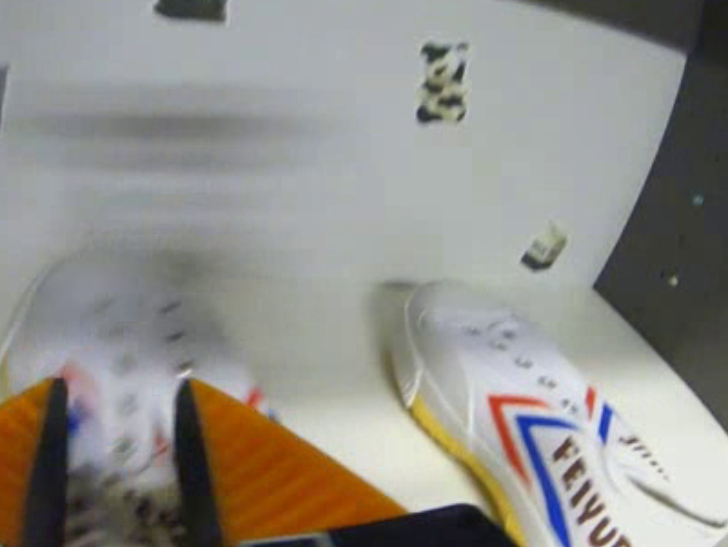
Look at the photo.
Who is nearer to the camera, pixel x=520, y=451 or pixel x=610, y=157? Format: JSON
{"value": "pixel x=520, y=451"}
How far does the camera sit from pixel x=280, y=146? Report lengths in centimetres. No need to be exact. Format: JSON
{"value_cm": 32}
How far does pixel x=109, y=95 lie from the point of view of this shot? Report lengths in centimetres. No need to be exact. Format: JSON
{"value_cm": 26}
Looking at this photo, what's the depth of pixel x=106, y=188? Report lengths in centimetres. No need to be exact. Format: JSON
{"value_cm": 30}
